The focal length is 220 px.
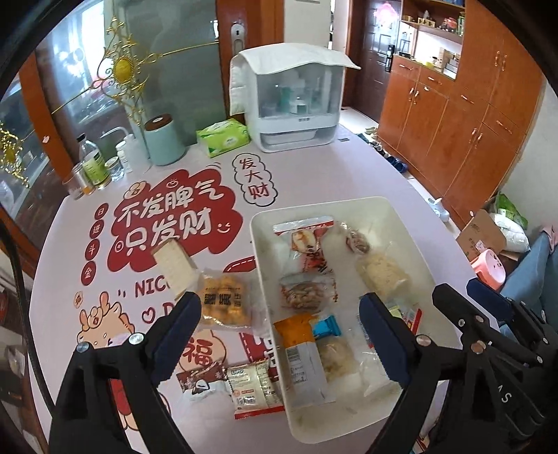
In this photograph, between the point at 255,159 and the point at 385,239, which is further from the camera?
the point at 255,159

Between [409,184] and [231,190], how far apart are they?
1.490ft

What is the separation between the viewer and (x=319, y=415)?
20.7cm

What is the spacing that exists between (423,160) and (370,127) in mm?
995

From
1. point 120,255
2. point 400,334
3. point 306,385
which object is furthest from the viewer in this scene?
point 120,255

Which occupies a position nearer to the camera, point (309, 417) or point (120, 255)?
point (309, 417)

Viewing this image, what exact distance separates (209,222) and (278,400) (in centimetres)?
32.7

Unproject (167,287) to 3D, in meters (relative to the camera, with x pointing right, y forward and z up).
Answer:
(-0.184, 0.319, -0.085)

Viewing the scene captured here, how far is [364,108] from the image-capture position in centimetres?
239.6

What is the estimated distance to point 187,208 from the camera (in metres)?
0.424

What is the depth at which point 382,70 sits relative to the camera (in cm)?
179.2

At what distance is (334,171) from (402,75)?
67.37 inches

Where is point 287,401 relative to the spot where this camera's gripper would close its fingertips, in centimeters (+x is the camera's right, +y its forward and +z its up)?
(1.0, 3.8, -13.1)

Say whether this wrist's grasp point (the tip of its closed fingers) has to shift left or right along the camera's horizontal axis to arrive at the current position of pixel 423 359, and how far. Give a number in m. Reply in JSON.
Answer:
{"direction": "right", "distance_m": 0.052}

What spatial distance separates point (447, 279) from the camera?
320 millimetres

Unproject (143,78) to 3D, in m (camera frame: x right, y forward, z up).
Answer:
(-0.374, 0.386, 0.443)

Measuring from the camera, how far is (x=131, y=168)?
1.646 ft

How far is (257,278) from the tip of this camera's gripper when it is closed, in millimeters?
170

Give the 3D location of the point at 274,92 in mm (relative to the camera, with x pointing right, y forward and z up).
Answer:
(-7, 411, 330)

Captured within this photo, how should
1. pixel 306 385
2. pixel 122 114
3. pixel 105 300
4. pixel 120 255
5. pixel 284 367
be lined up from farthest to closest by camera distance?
pixel 122 114 > pixel 120 255 > pixel 105 300 > pixel 284 367 > pixel 306 385

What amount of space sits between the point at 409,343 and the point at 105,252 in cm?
51.6

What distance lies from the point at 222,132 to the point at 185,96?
190 mm

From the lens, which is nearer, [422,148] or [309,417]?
[309,417]

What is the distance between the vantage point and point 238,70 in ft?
1.382

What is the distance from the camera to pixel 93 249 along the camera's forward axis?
35.9cm

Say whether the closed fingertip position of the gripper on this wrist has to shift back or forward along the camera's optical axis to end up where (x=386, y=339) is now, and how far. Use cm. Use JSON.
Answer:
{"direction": "back", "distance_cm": 5.5}

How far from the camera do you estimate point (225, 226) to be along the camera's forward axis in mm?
396
